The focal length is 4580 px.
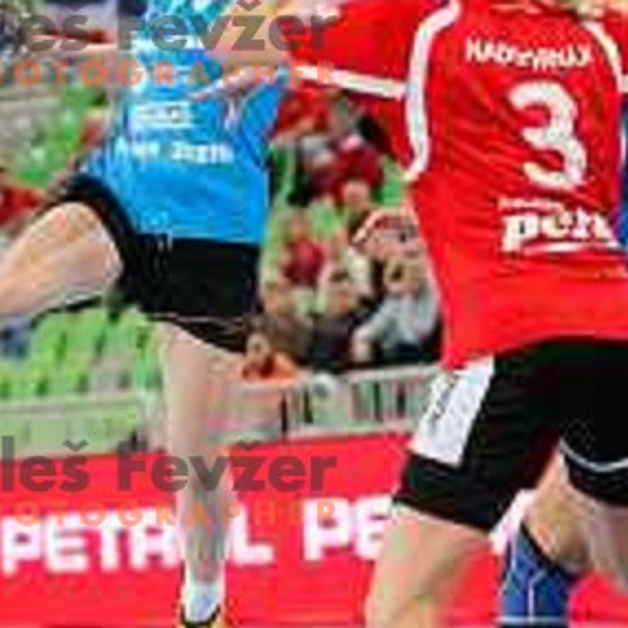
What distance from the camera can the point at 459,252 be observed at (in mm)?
9482

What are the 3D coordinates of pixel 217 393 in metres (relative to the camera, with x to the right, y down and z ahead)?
(-0.25, 0.20, 11.61)

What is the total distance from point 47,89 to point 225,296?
2.33 feet

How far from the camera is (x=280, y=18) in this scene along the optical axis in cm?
1087

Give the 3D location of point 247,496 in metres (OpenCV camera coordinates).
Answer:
(-0.17, 0.47, 11.66)

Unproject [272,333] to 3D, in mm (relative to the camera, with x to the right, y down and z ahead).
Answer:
(-108, 51, 11832)

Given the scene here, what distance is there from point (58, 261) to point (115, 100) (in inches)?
17.7

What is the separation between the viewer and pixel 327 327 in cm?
1191

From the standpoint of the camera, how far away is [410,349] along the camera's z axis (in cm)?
1174

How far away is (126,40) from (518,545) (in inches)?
77.3

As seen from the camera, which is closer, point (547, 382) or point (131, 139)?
point (547, 382)

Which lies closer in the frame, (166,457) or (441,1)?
(441,1)

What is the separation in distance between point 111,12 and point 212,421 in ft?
3.56

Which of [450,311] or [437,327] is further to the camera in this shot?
[437,327]

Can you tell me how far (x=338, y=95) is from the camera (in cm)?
1113

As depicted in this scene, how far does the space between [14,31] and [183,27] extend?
1.72ft

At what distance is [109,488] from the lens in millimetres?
11815

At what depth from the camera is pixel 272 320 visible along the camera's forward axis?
465 inches

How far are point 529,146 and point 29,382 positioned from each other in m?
2.65

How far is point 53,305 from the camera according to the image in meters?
11.6

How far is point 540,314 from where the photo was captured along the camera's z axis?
9.28 m
